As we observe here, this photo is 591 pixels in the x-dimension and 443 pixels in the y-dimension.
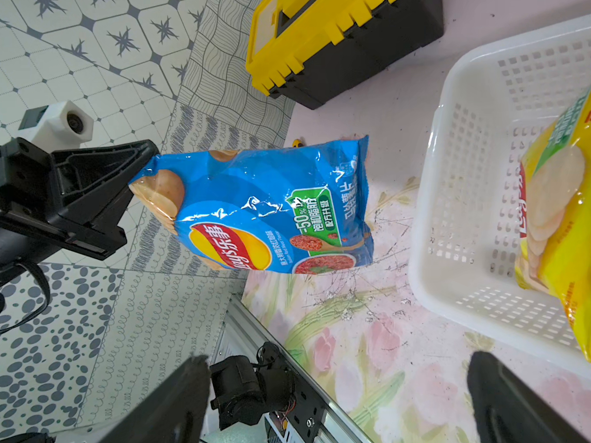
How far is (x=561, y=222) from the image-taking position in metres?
0.146

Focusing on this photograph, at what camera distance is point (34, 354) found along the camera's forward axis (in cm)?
64.7

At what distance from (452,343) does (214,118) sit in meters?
0.647

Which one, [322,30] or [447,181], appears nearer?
[447,181]

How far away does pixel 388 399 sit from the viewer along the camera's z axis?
0.421 metres

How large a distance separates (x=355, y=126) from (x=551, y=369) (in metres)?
0.451

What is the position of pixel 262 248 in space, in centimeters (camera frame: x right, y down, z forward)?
(-2.6, 2.0, 26.2)

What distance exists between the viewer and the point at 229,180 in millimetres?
255

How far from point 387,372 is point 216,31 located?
0.733m

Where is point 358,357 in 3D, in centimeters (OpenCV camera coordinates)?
(10.3, 19.8, 47.3)

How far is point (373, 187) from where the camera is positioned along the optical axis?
0.505m

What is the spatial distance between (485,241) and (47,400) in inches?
33.40

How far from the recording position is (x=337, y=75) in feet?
1.804

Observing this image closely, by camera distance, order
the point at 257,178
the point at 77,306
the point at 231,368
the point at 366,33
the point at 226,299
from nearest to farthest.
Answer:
the point at 257,178 → the point at 366,33 → the point at 231,368 → the point at 77,306 → the point at 226,299

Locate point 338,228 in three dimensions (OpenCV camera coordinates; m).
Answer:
(0.036, 0.004, 0.235)

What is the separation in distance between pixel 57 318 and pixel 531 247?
0.786 metres

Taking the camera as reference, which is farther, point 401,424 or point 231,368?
point 231,368

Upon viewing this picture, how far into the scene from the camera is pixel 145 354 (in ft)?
2.505

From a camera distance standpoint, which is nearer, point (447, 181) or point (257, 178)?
point (257, 178)

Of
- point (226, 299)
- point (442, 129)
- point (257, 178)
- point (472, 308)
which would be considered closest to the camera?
point (257, 178)

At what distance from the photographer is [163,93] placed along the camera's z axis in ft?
2.152

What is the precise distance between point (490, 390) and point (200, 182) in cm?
24.3

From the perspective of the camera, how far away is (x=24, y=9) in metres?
0.528
